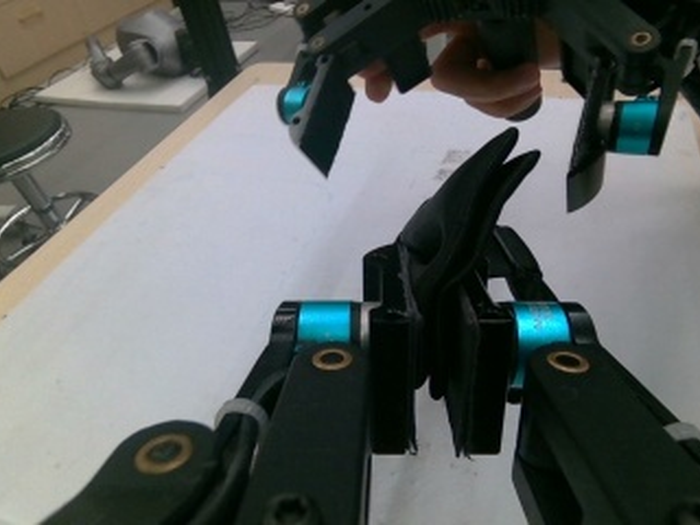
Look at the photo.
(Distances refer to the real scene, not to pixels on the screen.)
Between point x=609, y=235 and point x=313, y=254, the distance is 8.9 in.
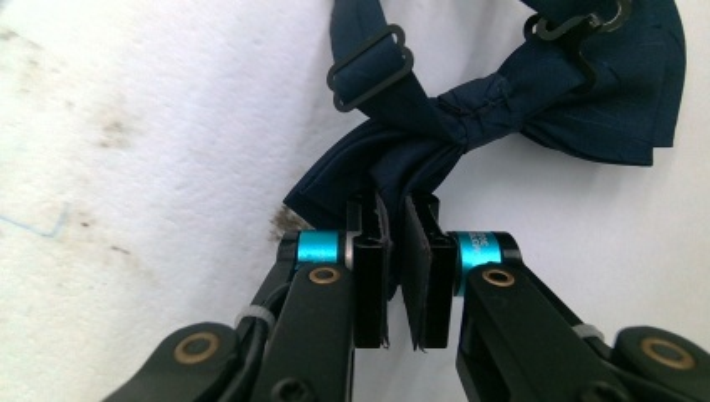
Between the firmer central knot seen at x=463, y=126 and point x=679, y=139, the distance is 2.8 in.
